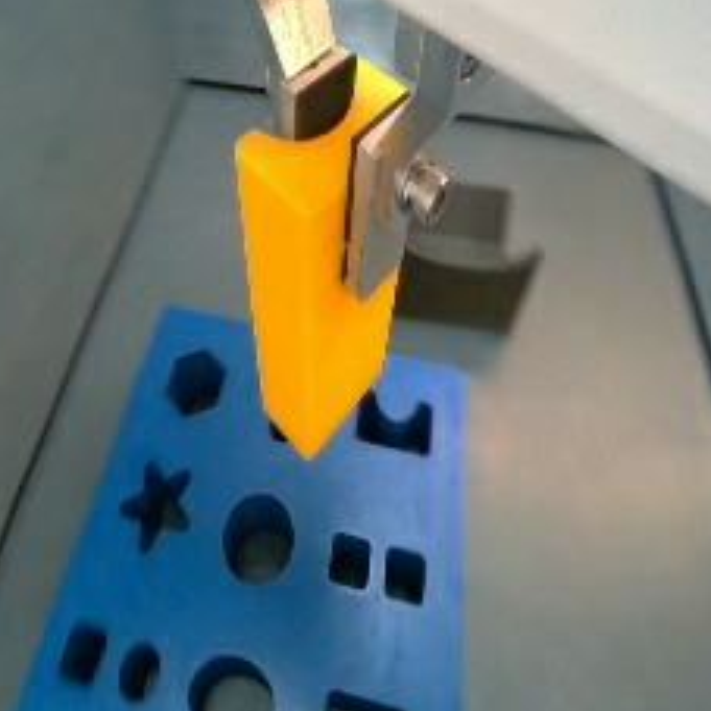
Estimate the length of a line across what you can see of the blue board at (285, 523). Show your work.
True size ≈ 23.2 cm
Edges: (86, 523), (461, 523)
Apparent size = 461 - 86 = 375 px
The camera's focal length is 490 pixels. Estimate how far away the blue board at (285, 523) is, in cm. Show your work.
Depth = focal length * true size / apparent size = 490 * 23.2 / 375 = 30.3 cm
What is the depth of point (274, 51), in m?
0.12
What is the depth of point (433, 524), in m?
0.30
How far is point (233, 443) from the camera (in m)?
0.33
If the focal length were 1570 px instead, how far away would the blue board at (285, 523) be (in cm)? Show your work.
Depth = focal length * true size / apparent size = 1570 * 23.2 / 375 = 97.1 cm
